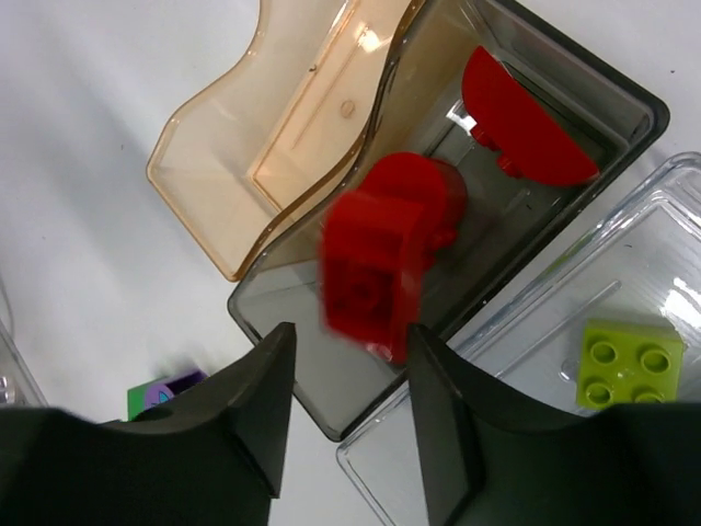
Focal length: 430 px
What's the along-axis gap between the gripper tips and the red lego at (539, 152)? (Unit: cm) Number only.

5.0

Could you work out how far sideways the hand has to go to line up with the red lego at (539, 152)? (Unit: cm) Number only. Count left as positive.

-6.8

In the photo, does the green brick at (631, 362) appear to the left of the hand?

No

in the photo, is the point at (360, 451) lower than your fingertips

Yes

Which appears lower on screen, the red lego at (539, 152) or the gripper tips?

The gripper tips

